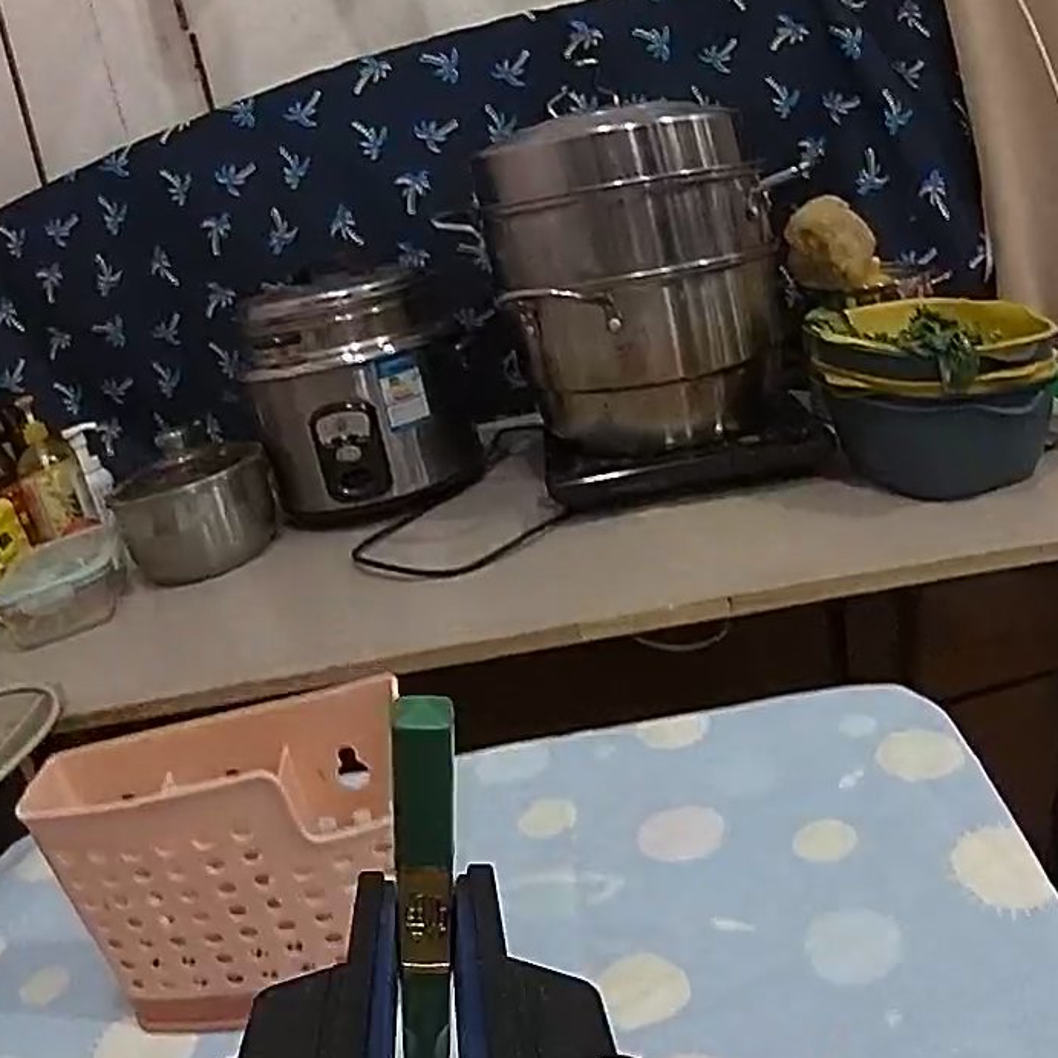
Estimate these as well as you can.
the way the pink perforated plastic utensil holder at (205, 845) has to move sideways to be horizontally centred in the shot: right.
toward the pink perforated plastic utensil holder at (205, 845), the camera-relative depth direction for the small pot at (196, 515): closer
the way the small pot at (196, 515) has to move sideways to be horizontally centred in the shot: right.
Vertical direction of the pink perforated plastic utensil holder at (205, 845) from the small pot at (196, 515) in the frame: down
